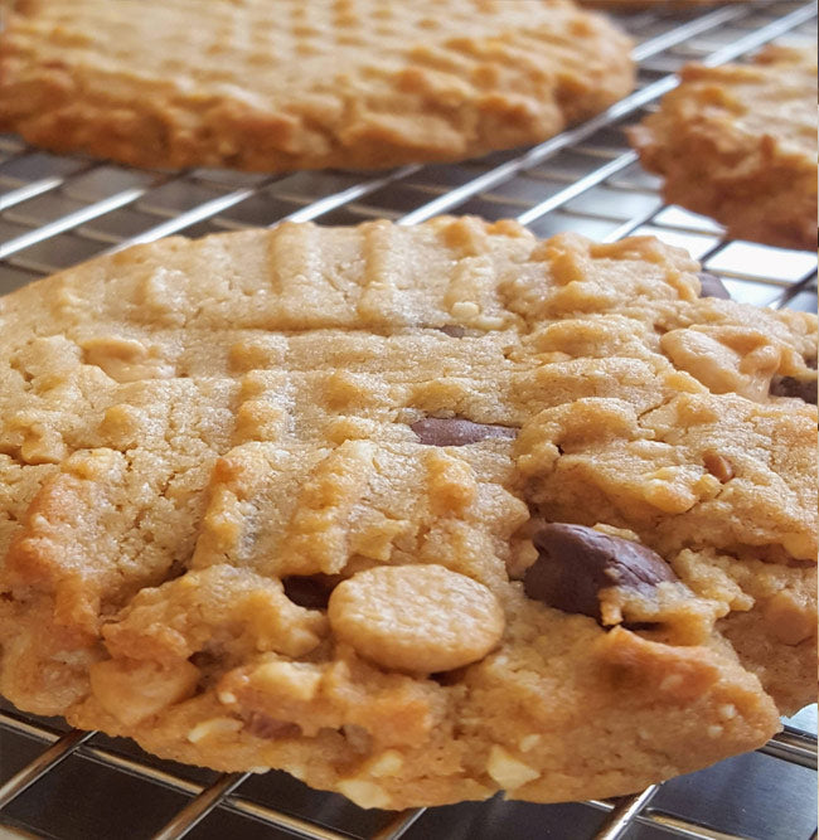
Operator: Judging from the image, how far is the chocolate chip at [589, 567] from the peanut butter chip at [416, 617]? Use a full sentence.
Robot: The Euclidean distance from the chocolate chip at [589, 567] to the peanut butter chip at [416, 617] measures 0.013 m.
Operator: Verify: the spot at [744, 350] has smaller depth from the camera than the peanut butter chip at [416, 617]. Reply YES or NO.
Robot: NO.
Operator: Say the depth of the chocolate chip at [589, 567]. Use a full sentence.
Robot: From where the picture was taken, the chocolate chip at [589, 567] is about 0.130 m away.
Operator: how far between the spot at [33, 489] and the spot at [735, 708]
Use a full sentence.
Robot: The real-world distance between the spot at [33, 489] and the spot at [735, 708] is approximately 0.054 m.
